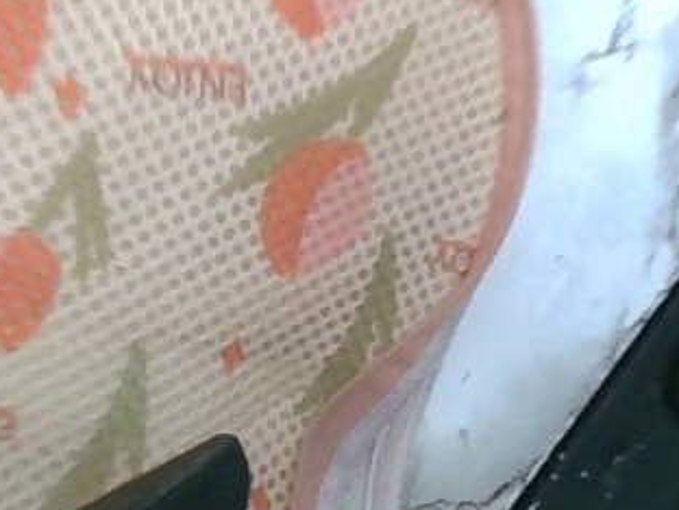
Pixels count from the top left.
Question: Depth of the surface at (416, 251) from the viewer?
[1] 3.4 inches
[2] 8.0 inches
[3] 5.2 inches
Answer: 2

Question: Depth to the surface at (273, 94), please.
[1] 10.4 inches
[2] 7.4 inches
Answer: 2

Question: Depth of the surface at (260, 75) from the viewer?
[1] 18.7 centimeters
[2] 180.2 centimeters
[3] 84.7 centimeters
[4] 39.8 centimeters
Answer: 1

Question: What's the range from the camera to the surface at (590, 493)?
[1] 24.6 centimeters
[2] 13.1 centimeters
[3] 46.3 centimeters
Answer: 1

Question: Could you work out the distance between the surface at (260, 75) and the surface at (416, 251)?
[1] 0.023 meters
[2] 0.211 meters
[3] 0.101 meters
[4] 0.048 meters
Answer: 4

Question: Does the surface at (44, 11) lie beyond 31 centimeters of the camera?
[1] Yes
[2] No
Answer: 2

